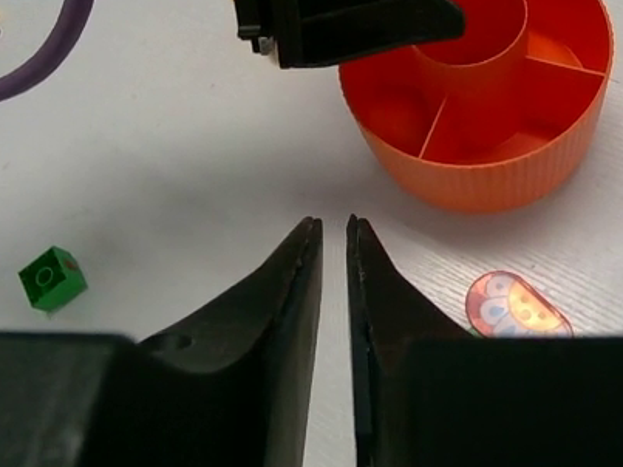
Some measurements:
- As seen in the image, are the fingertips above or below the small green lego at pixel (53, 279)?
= above
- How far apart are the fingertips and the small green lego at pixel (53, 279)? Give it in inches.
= 13.7
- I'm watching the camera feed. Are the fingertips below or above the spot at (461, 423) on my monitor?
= above
